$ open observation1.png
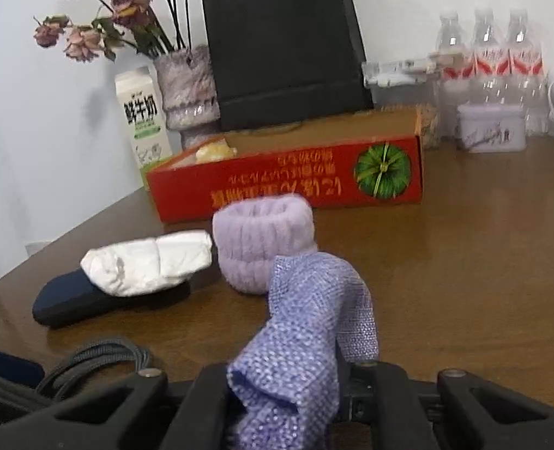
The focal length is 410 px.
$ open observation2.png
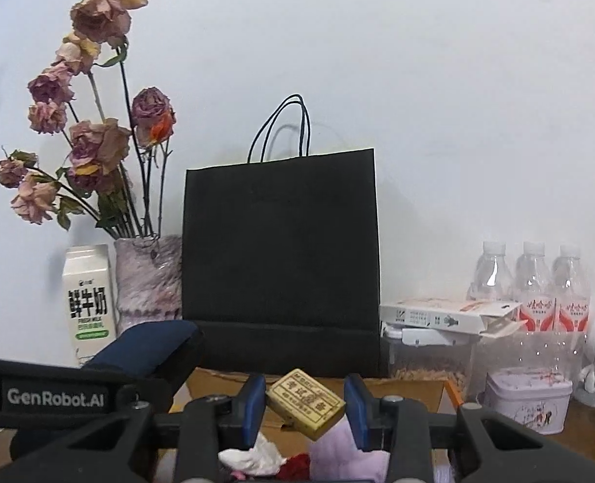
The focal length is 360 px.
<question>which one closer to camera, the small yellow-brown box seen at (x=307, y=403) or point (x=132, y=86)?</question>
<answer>Depth-wise, of the small yellow-brown box seen at (x=307, y=403) and point (x=132, y=86), the nearer is the small yellow-brown box seen at (x=307, y=403).</answer>
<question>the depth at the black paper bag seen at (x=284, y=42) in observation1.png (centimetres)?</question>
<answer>Along the camera's viewing axis, the black paper bag seen at (x=284, y=42) in observation1.png is 60.5 centimeters out.</answer>
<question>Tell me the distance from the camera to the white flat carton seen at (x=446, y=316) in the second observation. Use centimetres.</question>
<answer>The distance between the camera and the white flat carton seen at (x=446, y=316) in the second observation comes out to 35.5 centimeters.</answer>
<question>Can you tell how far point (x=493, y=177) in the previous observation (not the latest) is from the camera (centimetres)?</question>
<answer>Along the camera's viewing axis, point (x=493, y=177) in the previous observation (not the latest) is 42.2 centimeters out.</answer>
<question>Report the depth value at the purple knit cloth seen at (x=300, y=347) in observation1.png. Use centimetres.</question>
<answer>The range from the camera to the purple knit cloth seen at (x=300, y=347) in observation1.png is 9.2 centimeters.</answer>
